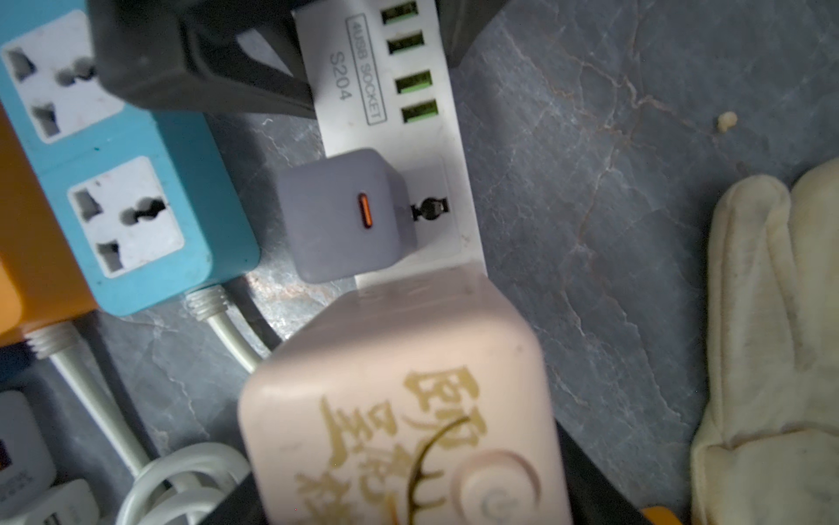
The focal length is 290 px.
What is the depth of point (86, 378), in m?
0.14
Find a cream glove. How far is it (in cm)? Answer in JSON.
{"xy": [764, 451], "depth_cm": 13.8}
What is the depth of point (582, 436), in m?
0.15
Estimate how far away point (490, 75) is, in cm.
12.9
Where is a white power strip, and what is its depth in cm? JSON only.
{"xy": [354, 33], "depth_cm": 10.1}
